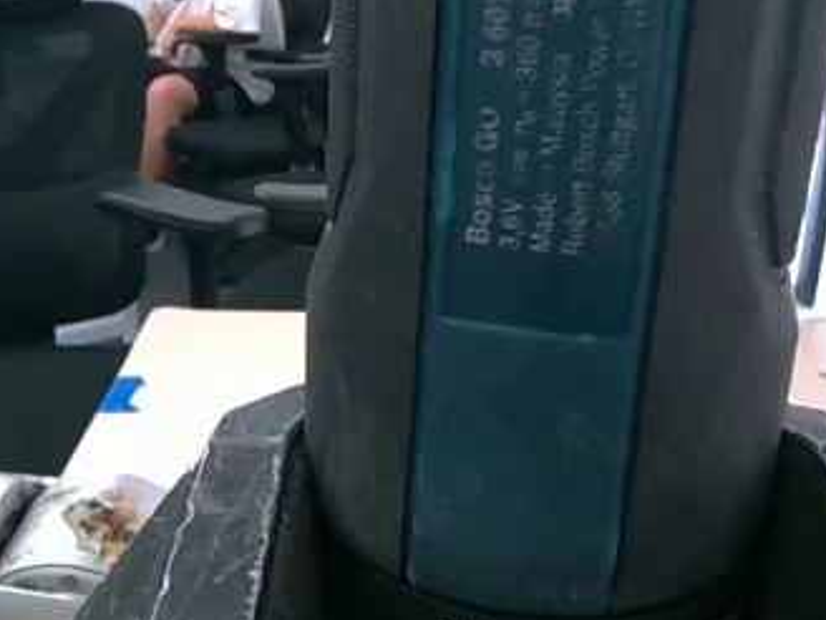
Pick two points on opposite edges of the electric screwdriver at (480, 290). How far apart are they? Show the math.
Real size ≈ 3.4 cm
Edge pixels: (309, 280), (792, 309)
Size in the image = √((792 − 309)² + (309 − 280)²) = 484 px
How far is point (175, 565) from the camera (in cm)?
6.3
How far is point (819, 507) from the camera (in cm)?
7.2
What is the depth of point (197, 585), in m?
0.061
